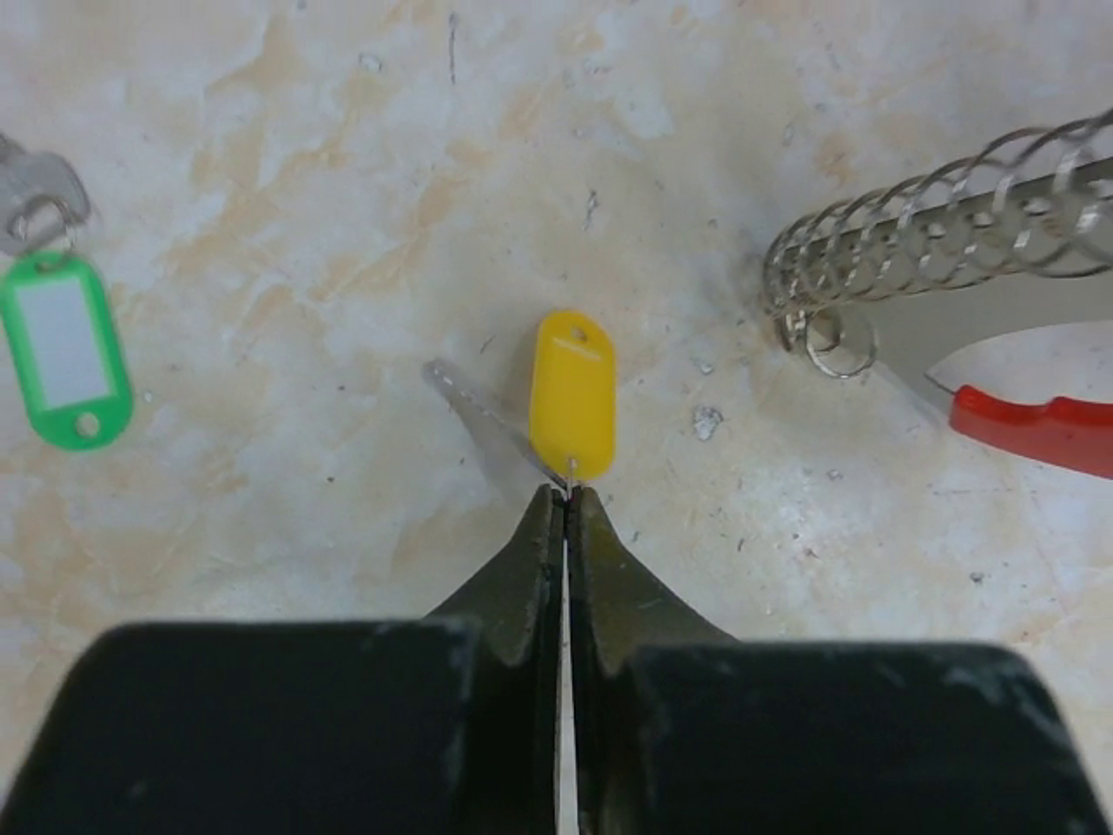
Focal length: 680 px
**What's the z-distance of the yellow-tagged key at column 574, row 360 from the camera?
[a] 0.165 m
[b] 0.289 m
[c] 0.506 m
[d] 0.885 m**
[a]

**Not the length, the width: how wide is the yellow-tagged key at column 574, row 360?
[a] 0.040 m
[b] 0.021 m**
[b]

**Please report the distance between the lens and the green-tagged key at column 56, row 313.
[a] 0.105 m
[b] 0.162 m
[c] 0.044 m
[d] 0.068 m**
[b]

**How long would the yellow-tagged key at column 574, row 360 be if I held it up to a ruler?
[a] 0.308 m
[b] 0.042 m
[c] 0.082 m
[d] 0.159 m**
[b]

